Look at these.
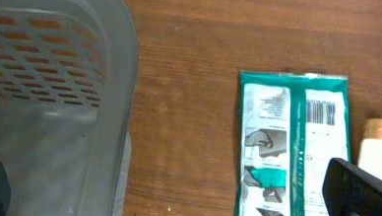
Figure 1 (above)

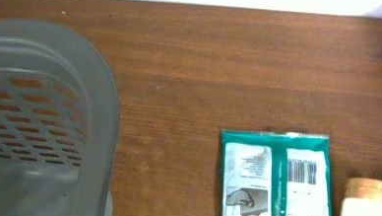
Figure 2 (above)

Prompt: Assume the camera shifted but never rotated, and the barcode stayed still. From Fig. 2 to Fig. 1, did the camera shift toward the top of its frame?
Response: No.

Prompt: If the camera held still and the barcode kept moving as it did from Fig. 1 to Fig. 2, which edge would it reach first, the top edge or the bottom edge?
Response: The bottom edge.

